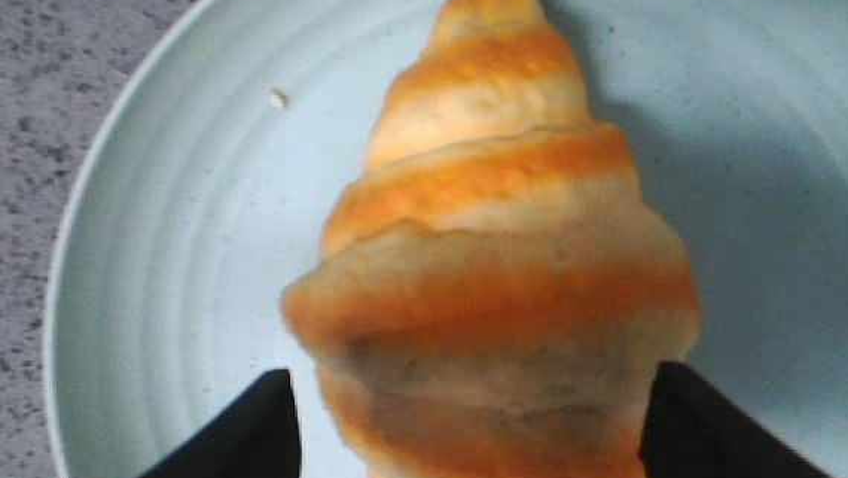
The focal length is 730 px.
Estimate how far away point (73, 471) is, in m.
0.161
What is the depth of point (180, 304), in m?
0.176
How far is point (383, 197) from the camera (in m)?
0.139
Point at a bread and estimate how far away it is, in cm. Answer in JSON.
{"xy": [497, 297], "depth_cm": 12.6}
